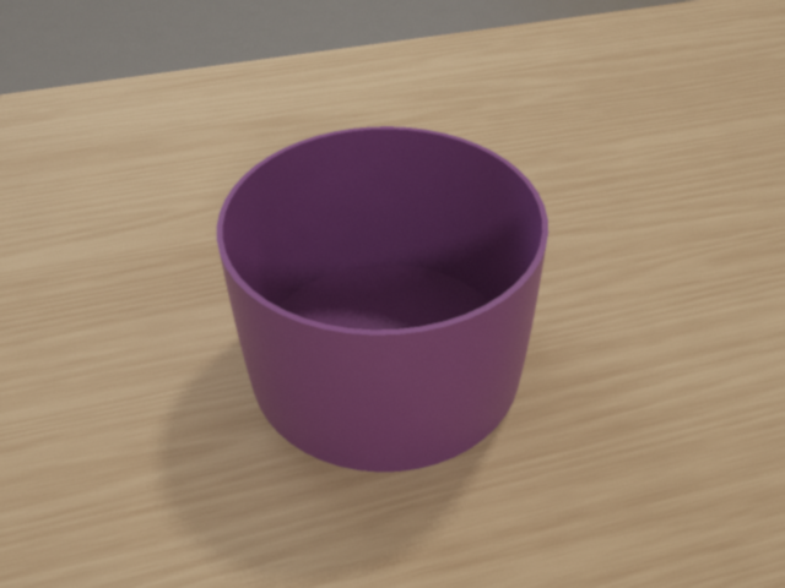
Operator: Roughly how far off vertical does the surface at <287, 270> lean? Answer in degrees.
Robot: 2
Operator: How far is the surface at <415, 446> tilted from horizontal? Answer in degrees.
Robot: 87
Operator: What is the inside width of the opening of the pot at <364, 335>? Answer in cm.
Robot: 11
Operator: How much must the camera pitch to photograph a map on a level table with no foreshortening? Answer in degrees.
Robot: 46
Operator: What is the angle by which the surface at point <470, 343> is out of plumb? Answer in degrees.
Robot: 0
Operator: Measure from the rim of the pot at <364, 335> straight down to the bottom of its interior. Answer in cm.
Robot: 7
